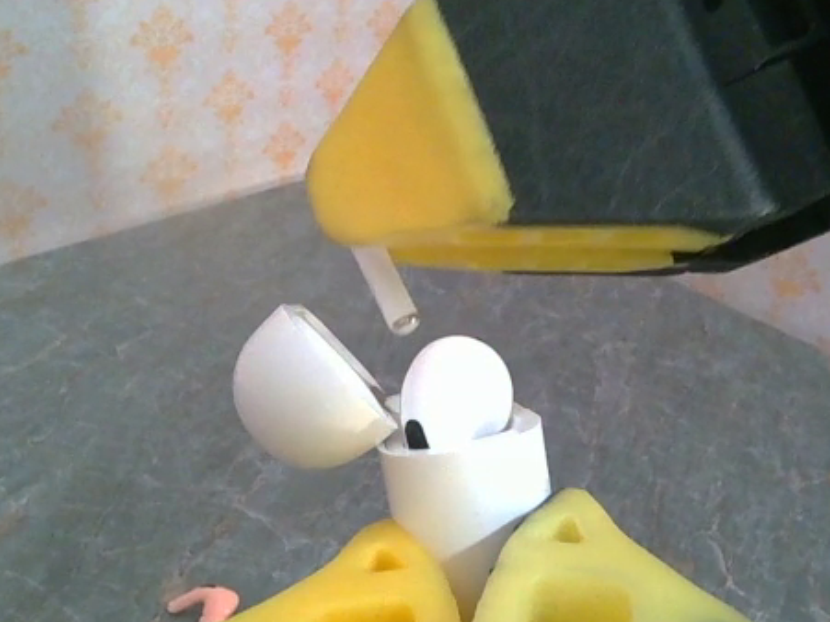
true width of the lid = 2 centimeters
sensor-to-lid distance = 8 centimeters
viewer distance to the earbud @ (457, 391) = 9 centimeters
